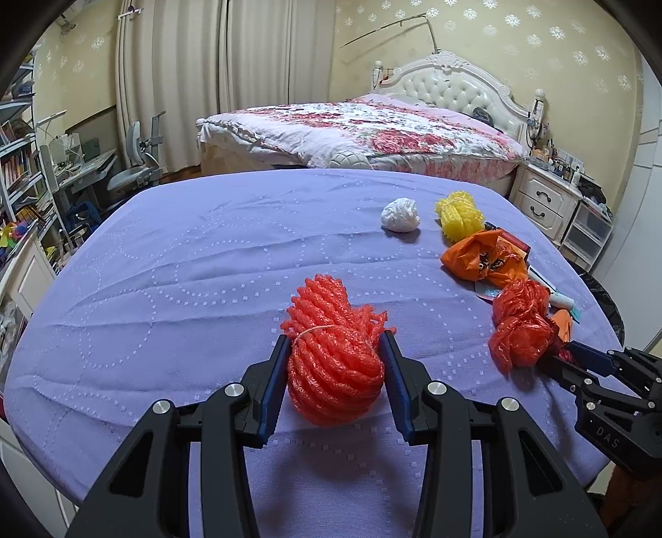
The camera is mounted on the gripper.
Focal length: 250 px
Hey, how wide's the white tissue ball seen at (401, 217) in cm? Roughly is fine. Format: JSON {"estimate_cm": 4}
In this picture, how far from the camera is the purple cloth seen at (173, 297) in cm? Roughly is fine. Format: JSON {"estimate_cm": 19}
